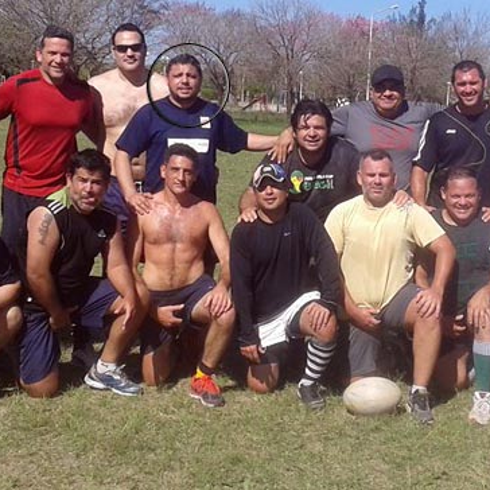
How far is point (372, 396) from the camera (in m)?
5.902
